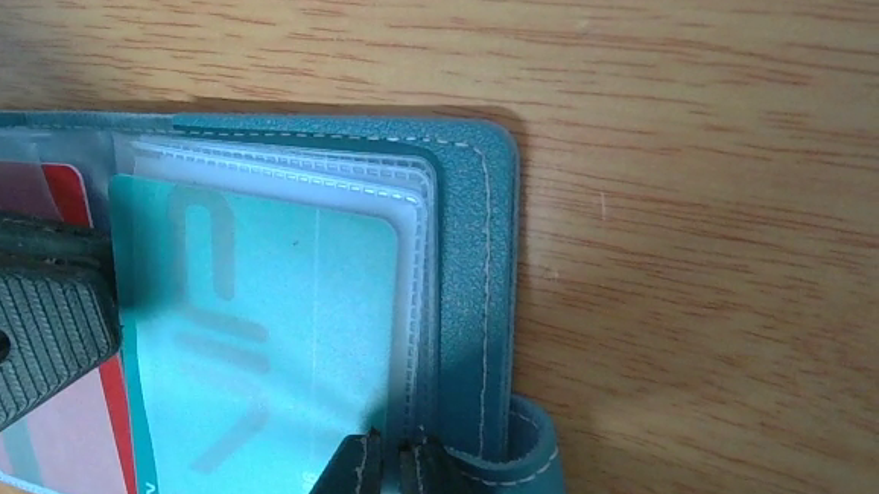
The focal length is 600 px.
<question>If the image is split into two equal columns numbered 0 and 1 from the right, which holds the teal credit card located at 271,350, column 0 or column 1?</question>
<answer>column 1</answer>
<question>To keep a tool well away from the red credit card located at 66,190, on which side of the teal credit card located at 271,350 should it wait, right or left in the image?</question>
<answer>right</answer>
